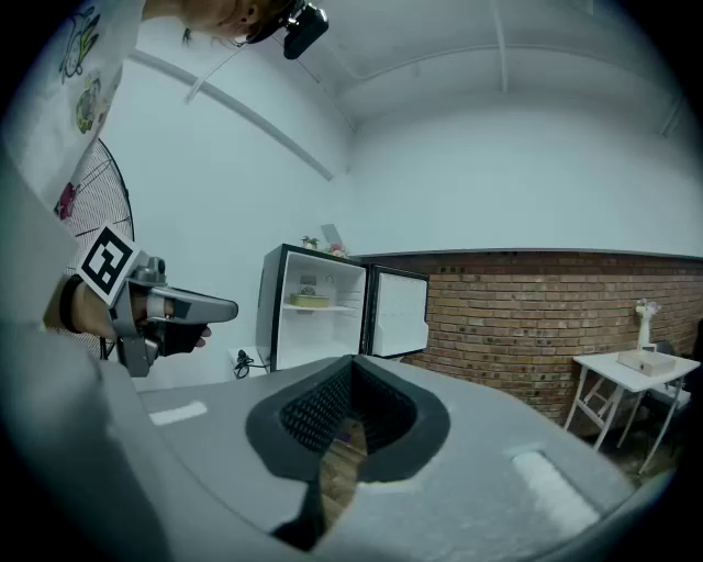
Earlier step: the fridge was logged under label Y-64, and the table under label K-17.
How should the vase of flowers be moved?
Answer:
Gently, keeping it upright
Find the depth of the point at (480, 265). In mm, please. Answer in JSON.
Answer:
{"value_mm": 966}
Estimate depth: the point at (245, 256). In mm, please. Answer in JSON.
Answer:
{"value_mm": 832}
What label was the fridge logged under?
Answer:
The fridge was logged under label Y-64.
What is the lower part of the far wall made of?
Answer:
It seems to be made of brick.
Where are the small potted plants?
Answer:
They are on top of the small fridge.
